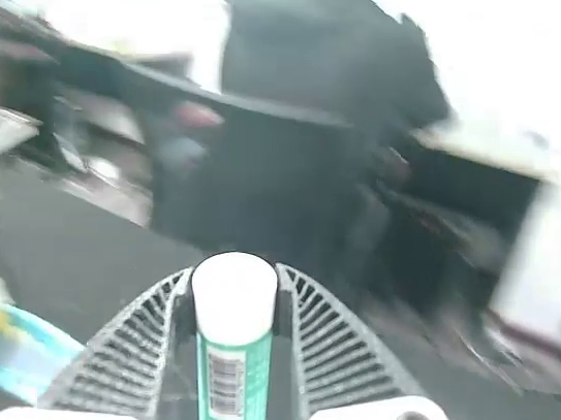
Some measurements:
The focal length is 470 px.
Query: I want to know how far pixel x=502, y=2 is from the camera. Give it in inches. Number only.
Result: 53.7
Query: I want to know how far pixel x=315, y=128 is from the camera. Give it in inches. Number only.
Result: 30.2
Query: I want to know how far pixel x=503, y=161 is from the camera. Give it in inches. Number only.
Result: 46.7
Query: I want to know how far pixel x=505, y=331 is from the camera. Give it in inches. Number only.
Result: 63.8
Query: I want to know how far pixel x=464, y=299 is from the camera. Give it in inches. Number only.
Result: 60.9
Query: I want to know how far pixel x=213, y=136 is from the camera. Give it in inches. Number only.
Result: 31.5
